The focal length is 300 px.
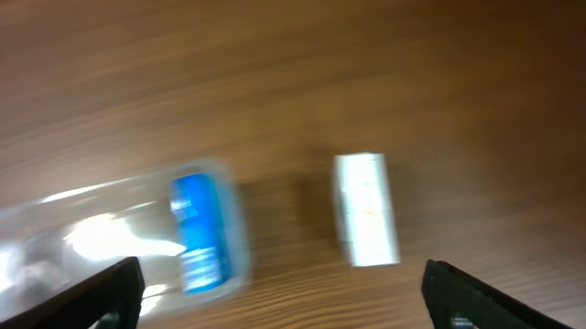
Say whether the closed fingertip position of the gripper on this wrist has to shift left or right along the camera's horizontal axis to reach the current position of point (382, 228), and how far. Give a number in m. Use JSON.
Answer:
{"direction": "right", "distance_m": 0.086}

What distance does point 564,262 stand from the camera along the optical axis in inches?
13.06

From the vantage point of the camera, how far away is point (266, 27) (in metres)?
0.426

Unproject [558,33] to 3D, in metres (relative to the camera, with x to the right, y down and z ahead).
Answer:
(0.357, -0.173, 0.392)

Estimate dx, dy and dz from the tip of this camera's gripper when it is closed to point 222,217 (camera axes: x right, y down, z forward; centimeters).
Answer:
(-6.8, 2.0, 20.1)

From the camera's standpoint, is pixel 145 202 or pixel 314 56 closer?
pixel 145 202

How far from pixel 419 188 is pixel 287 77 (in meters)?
0.225

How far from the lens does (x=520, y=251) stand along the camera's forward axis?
337 millimetres

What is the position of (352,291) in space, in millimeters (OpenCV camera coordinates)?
(72, 148, 343)

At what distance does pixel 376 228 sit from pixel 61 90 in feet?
1.549

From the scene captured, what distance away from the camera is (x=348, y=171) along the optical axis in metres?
0.289

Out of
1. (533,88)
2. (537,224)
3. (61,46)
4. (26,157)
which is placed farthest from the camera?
(61,46)

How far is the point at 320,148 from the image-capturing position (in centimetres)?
38.1

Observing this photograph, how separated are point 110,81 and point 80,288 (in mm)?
441

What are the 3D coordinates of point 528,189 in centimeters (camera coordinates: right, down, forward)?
(28.5, 3.2, 35.1)

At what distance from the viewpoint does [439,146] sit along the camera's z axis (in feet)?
1.216

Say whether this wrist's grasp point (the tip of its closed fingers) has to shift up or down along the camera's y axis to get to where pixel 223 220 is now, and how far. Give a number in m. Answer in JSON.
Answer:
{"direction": "down", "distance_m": 0.023}

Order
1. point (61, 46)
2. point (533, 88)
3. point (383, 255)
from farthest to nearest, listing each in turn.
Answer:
point (61, 46)
point (533, 88)
point (383, 255)

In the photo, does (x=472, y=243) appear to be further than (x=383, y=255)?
Yes

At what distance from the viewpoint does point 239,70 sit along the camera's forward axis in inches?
16.31

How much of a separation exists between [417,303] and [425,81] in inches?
10.85

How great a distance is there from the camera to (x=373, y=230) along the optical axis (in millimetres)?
276

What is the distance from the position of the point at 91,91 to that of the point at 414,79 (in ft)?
1.488

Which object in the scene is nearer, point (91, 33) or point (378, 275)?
point (378, 275)

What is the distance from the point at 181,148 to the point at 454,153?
35.0 cm

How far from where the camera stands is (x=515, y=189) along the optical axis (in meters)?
0.352

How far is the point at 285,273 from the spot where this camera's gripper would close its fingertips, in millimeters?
275
